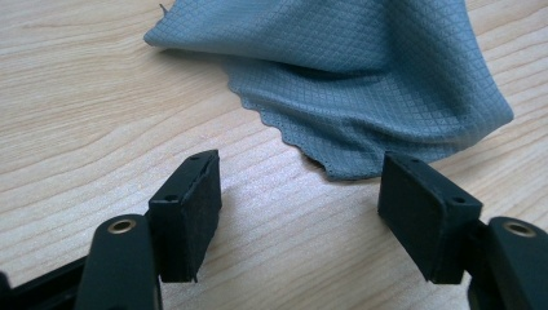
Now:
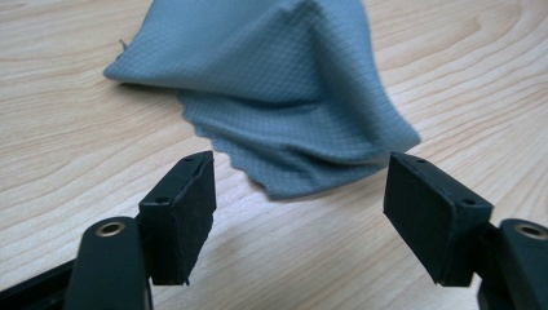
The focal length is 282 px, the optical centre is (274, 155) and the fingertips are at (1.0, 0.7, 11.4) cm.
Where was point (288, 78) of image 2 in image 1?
[353, 43]
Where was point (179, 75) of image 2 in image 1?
[227, 39]
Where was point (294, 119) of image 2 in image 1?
[354, 91]
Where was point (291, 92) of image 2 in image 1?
[354, 59]
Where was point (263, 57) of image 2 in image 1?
[326, 17]
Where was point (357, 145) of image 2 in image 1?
[438, 120]
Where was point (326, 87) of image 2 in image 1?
[397, 54]
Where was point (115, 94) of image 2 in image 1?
[156, 62]
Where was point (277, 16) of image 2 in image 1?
out of view
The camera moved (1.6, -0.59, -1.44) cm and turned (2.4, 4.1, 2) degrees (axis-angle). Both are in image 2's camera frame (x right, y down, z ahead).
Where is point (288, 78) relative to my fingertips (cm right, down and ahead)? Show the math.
In image 1: (353, 43)
Lens distortion: small
Corrected for the turn = (353, 43) rotated by (-2.4, -4.1, -2) degrees = (327, 56)
Parallax in x = 327 − 288 = 39 px
Pixels from centre = 327 − 274 = 53 px
Depth = (focal length × move right − pixels from centre × move ahead) ÷ parallax = (282 × 1.6 − 53 × (-1.44)) ÷ 39 = (451.2 − (-76.32)) ÷ 39 = 527.52 ÷ 39 = 13.5 cm
Right of the camera = (x − centre x) × depth ÷ focal length = (288 − 274) × 13.5 ÷ 282 = 0.7 cm
Down from the camera = (y − centre y) × depth ÷ focal length = (78 − 155) × 13.5 ÷ 282 = -3.7 cm
Offset = (right, down, depth) − fingertips = (0.7, -3.7, 13.5) − (1.0, 0.7, 11.4) = (-0.3, -4.4, 2.1) cm
Between the fingers? no
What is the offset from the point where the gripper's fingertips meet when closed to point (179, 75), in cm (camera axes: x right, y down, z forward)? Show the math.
In image 1: (227, 39)
Lens distortion: small
Corrected for the turn = (227, 39) rotated by (-2.4, -4.1, -2) degrees = (203, 53)
Parallax in x = 203 − 179 = 24 px
Pixels from centre = 203 − 274 = -71 px
Depth = (focal length × move right − pixels from centre × move ahead) ÷ parallax = (282 × 1.6 − (-71) × (-1.44)) ÷ 24 = (451.2 − 102.24) ÷ 24 = 348.96 ÷ 24 = 14.5 cm
Right of the camera = (x − centre x) × depth ÷ focal length = (179 − 274) × 14.5 ÷ 282 = -4.9 cm
Down from the camera = (y − centre y) × depth ÷ focal length = (75 − 155) × 14.5 ÷ 282 = -4.1 cm
Offset = (right, down, depth) − fingertips = (-4.9, -4.1, 14.5) − (1.0, 0.7, 11.4) = (-5.9, -4.8, 3.1) cm
Between the fingers? no
